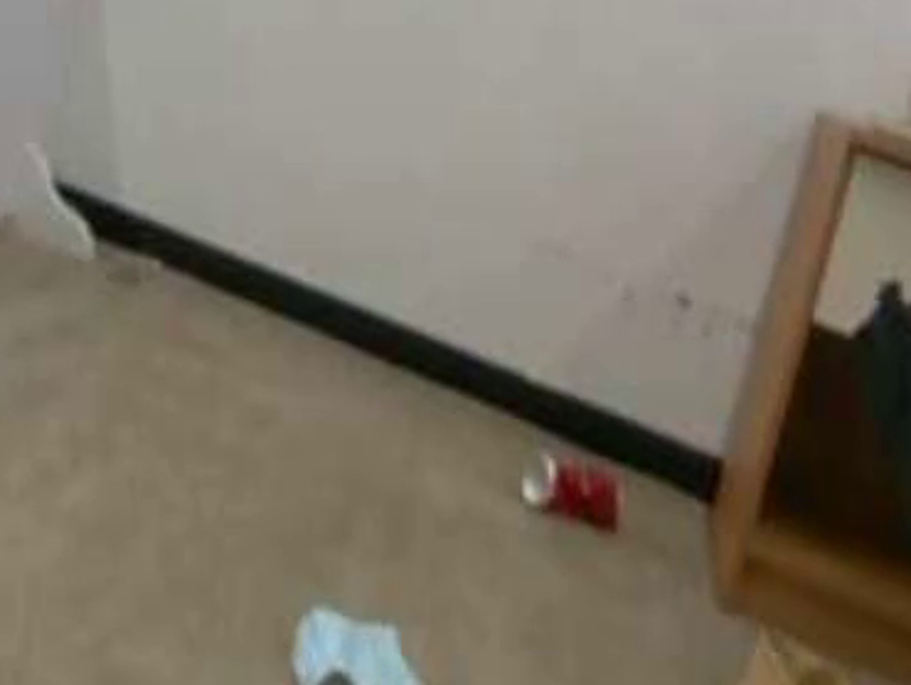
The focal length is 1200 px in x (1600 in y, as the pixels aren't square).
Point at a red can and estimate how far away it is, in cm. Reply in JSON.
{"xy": [557, 486], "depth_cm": 147.2}
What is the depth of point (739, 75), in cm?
158.6
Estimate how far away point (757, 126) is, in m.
1.588
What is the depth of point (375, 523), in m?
1.320
